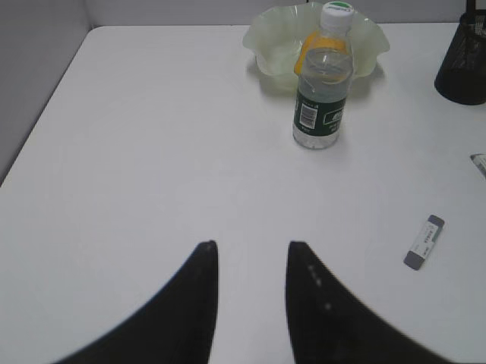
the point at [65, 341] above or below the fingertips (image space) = below
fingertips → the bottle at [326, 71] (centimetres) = 31.9
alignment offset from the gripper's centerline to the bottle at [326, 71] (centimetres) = 8.4 right, 3.0 up
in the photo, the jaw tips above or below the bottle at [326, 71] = below
